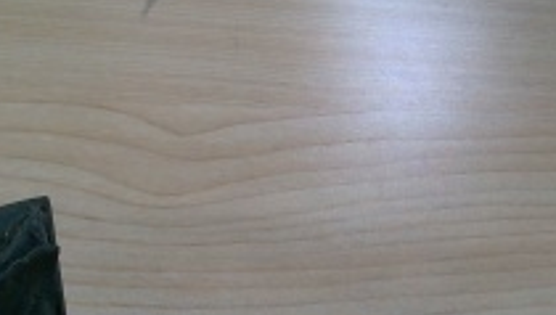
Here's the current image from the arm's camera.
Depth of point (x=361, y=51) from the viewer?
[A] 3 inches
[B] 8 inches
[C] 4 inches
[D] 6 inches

B

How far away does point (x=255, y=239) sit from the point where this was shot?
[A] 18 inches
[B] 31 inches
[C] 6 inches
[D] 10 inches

C

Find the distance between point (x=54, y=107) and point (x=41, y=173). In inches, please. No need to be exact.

1 inch

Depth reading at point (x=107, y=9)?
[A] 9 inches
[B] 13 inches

A

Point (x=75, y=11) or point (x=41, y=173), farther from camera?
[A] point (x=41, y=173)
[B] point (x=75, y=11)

B

